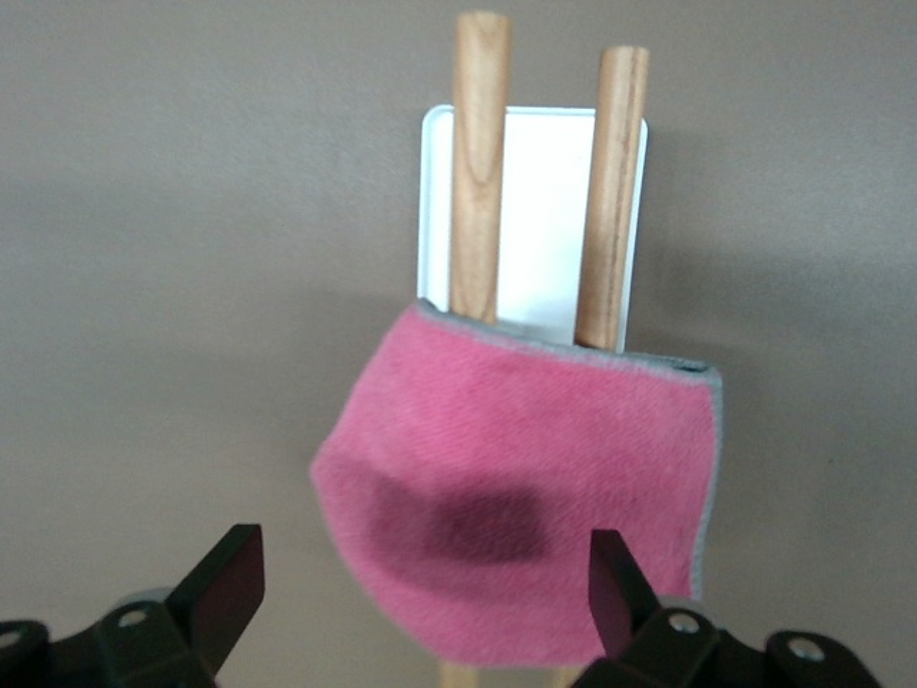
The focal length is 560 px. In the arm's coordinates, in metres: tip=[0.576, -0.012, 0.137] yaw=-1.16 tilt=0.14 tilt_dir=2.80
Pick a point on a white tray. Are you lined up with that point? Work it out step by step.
White tray: at (549, 139)
Where the gripper would land: (434, 539)
Gap right in the picture ~ 0.040 m
Gap up in the picture ~ 0.140 m
Picture right, in the arm's axes = (cos(yaw), sin(yaw)) = (cos(-1.16), sin(-1.16)) = (0.399, -0.917)
Picture up, in the arm's axes = (-sin(yaw), cos(yaw)) = (0.917, 0.399)
Move = gap right * picture right + gap up * picture up = 0.040 * (0.399, -0.917) + 0.140 * (0.917, 0.399) = (0.144, 0.019) m
Goal = tip + move = (0.576, -0.012) + (0.144, 0.019) = (0.720, 0.007) m
Distance to move = sqrt(0.144**2 + 0.019**2) = 0.145 m
Lined up (within 0.02 m)? 0.145 >= 0.02, so no
